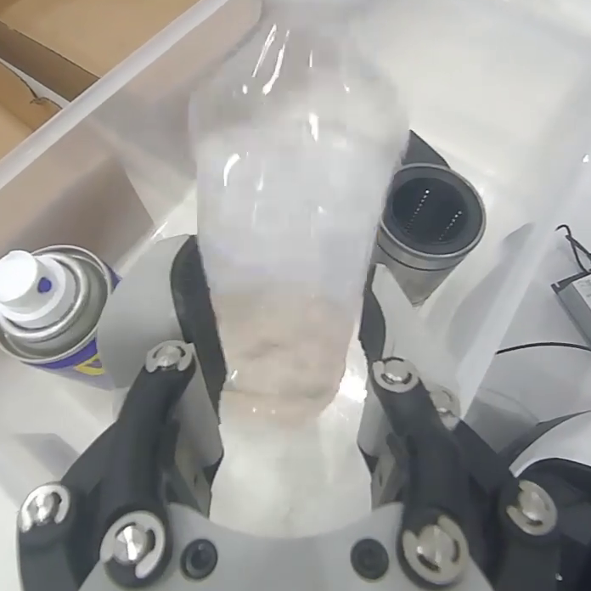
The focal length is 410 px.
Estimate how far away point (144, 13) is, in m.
0.358
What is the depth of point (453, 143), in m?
0.289
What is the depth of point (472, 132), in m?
0.293
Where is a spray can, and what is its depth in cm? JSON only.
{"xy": [48, 295], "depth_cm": 12.4}
